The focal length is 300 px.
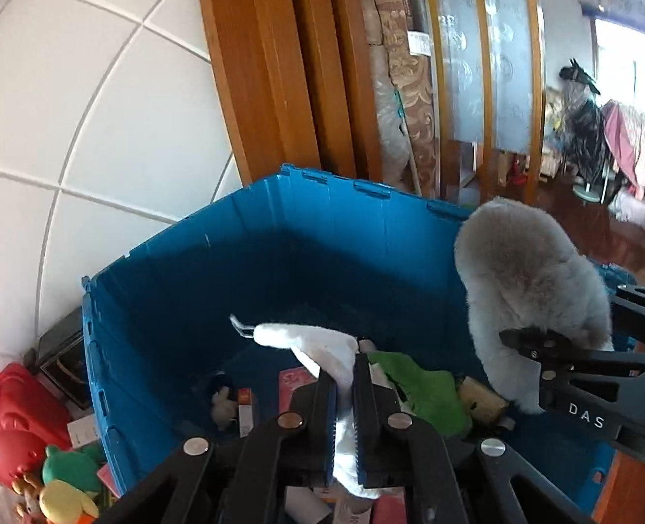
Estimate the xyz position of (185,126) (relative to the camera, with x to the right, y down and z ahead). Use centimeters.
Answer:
(-34.2, -34.1, 64.5)

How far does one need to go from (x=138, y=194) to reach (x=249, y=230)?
13.44 inches

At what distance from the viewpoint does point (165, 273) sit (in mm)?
444

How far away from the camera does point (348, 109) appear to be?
86.1 centimetres

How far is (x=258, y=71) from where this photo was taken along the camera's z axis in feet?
2.048

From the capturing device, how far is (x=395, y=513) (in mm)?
256

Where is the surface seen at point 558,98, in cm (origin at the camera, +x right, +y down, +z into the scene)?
(258.4, -192.3, 224.0)

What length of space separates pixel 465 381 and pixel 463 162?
4.288 feet

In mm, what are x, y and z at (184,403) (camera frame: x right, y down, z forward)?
(-207, 203, 376)

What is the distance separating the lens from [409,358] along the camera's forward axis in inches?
18.25

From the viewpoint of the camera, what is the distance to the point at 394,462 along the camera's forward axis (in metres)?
0.064

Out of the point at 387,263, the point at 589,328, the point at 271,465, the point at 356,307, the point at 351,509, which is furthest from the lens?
the point at 356,307

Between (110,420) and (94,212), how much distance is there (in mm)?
578

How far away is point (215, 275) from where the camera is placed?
1.655 feet

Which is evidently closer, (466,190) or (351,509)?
(351,509)

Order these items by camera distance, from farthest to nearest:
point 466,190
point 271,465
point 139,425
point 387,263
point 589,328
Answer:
point 466,190
point 387,263
point 139,425
point 589,328
point 271,465

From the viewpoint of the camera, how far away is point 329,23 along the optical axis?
65.0cm

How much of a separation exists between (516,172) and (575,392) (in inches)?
133.04

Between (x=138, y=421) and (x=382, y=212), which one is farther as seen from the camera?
(x=382, y=212)

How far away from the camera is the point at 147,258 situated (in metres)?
0.420

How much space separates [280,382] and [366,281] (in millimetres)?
215

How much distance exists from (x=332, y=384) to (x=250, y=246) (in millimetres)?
462

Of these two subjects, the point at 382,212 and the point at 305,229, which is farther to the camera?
the point at 305,229
